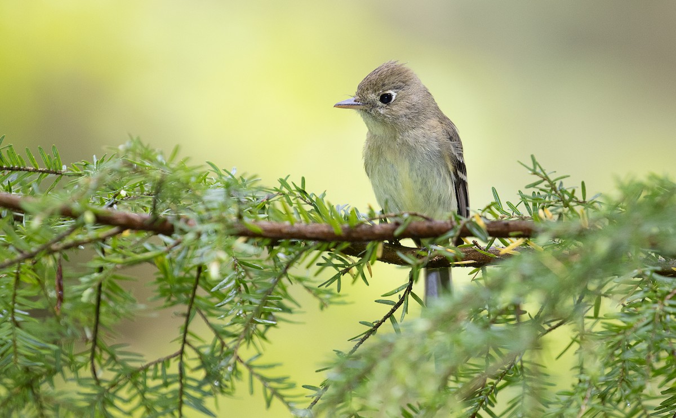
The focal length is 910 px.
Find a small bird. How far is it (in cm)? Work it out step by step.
Position in the image: (411, 152)
Opposite edges: (382, 65), (449, 290)
Span in the image = √((449 - 382)² + (290 - 65)²) = 235 px
Actual span ≈ 10.7 cm
Depth = focal length × actual span / span in the image = 910 × 10.7 / 235 = 41.4 cm
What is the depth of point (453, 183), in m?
0.417
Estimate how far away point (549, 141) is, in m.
0.520
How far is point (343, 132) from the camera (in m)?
0.470
